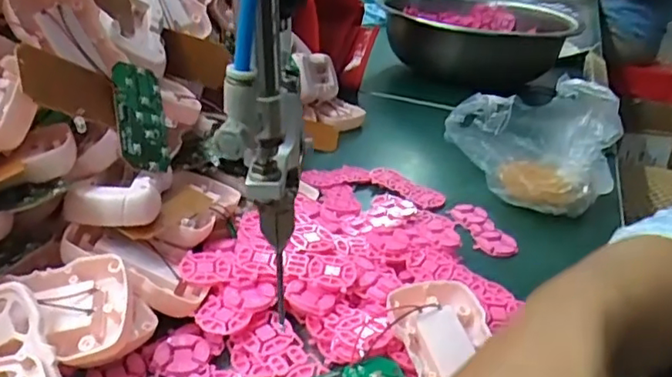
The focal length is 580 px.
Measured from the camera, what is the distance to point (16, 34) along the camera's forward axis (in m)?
0.339

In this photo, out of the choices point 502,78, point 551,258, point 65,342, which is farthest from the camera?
point 502,78

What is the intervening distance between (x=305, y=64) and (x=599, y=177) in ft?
1.000

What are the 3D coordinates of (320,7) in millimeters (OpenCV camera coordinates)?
(-18, -210, 674)

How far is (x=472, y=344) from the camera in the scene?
331 millimetres

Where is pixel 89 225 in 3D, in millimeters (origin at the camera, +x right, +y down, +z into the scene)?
(-145, 22, 342)

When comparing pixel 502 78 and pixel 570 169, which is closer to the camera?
pixel 570 169

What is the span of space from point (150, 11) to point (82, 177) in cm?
15.9

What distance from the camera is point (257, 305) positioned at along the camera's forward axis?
0.343 meters

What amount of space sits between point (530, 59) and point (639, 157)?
1.085 meters

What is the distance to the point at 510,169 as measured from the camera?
0.511 m

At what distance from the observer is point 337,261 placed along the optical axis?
0.383 meters

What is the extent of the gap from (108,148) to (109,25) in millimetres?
102

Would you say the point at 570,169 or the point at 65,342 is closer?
the point at 65,342

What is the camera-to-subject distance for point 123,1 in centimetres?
43.4

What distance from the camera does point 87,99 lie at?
13.63 inches

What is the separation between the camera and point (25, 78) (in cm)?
31.0

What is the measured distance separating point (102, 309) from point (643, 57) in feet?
6.989

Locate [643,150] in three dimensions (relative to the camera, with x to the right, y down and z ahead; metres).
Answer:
(0.909, -0.113, 1.720)

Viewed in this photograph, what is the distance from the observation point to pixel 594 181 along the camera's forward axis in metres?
0.515

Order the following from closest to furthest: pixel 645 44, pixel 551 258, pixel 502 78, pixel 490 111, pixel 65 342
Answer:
pixel 65 342, pixel 490 111, pixel 551 258, pixel 502 78, pixel 645 44

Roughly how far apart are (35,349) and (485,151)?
394 millimetres
